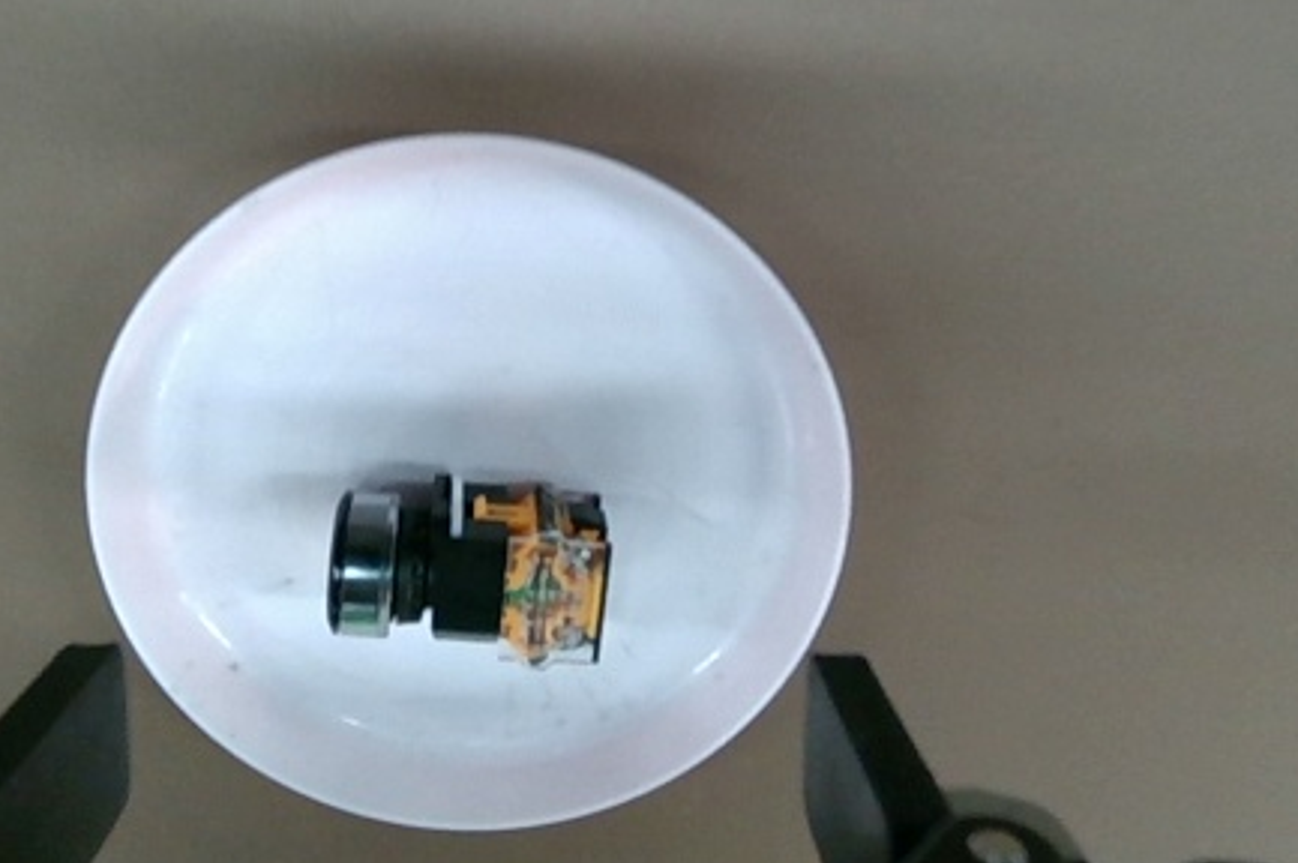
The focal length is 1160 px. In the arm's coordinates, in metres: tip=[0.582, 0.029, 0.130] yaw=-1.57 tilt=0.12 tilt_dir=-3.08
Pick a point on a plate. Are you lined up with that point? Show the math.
Plate: at (475, 307)
Where the gripper would land: (500, 377)
Error right in the image ≈ -0.006 m
Error up in the image ≈ 0.019 m
Image right, in the arm's axes = (cos(yaw), sin(yaw)) = (cos(-1.57), sin(-1.57)) = (0.001, -1.000)
Image up, in the arm's axes = (-sin(yaw), cos(yaw)) = (1.000, 0.001)
Move = error right × image right + error up × image up = -0.006 × (0.001, -1.000) + 0.019 × (1.000, 0.001) = (0.019, 0.006) m
New position = tip + move = (0.582, 0.029) + (0.019, 0.006) = (0.601, 0.035) m
Length of the move = √(0.019² + 0.006²) = 0.01992 m
Lined up (within 0.02 m)? 0.01992 < 0.02, so yes
